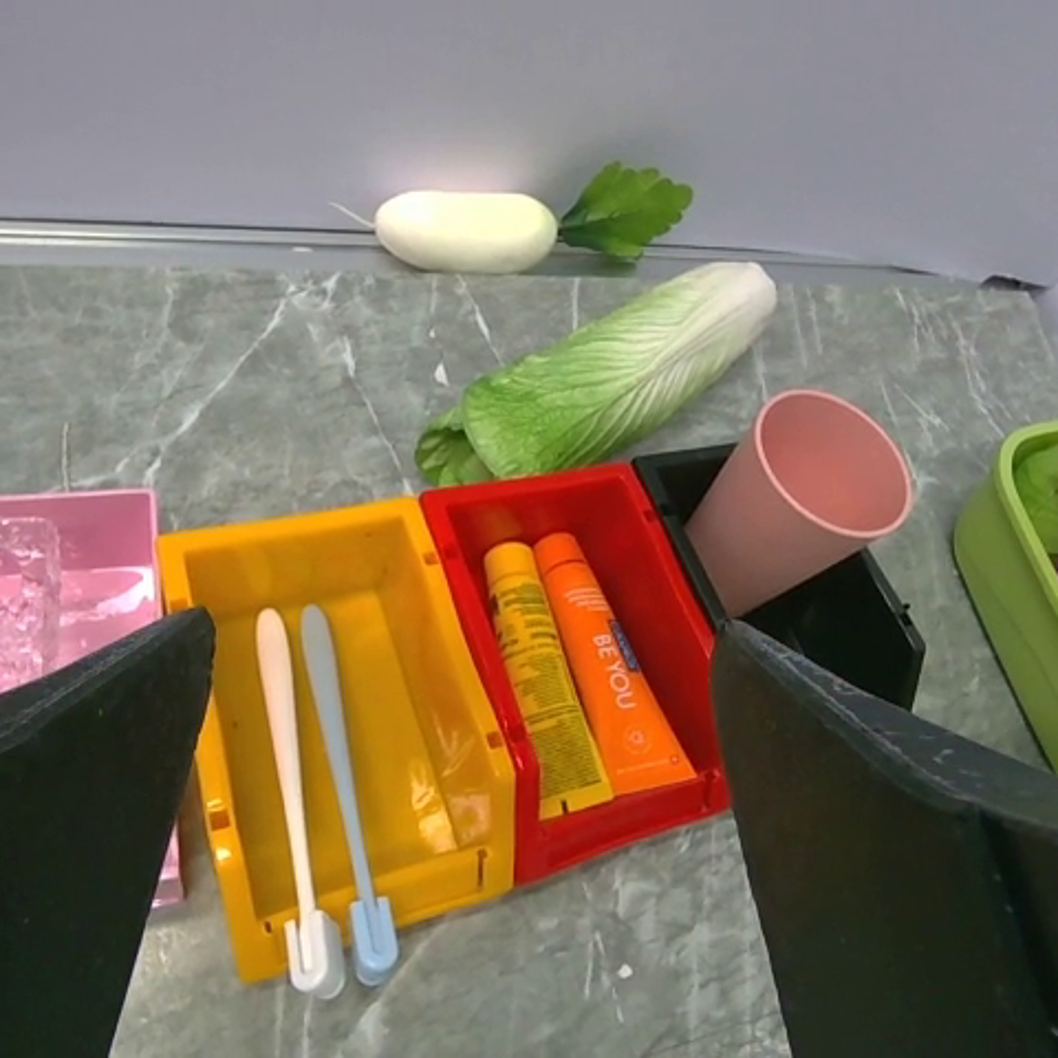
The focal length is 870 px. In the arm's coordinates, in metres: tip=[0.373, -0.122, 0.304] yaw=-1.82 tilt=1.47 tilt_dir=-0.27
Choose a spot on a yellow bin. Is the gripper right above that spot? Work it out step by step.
Yellow bin: at (435, 781)
Going straight down, the gripper lands at: (312, 897)
Gap right in the picture ≈ 0.056 m
Gap up in the picture ≈ 0.066 m
Picture right, in the arm's axes = (cos(yaw), sin(yaw)) = (cos(-1.82), sin(-1.82)) = (-0.247, -0.969)
Picture up, in the arm's axes = (-sin(yaw), cos(yaw)) = (0.969, -0.247)
Move = gap right × picture right + gap up × picture up = 0.056 × (-0.247, -0.969) + 0.066 × (0.969, -0.247) = (0.050, -0.071) m
New position = tip + move = (0.373, -0.122) + (0.050, -0.071) = (0.423, -0.193) m
Length of the move = √(0.050² + (-0.071)²) = 0.087 m
Lined up (within 0.02 m)? 0.087 ≥ 0.02, so no
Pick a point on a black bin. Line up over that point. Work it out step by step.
Black bin: at (845, 618)
Going straight down, the gripper lands at: (312, 897)
Gap right in the picture ≈ 0.278 m
Gap up in the picture ≈ 0.167 m
Picture right, in the arm's axes = (cos(yaw), sin(yaw)) = (cos(-1.82), sin(-1.82)) = (-0.247, -0.969)
Picture up, in the arm's axes = (-sin(yaw), cos(yaw)) = (0.969, -0.247)
Move = gap right × picture right + gap up × picture up = 0.278 × (-0.247, -0.969) + 0.167 × (0.969, -0.247) = (0.093, -0.311) m
New position = tip + move = (0.373, -0.122) + (0.093, -0.311) = (0.466, -0.433) m
Length of the move = √(0.093² + (-0.311)²) = 0.325 m
Already lined up (within 0.02 m)? 0.325 ≥ 0.02, so no
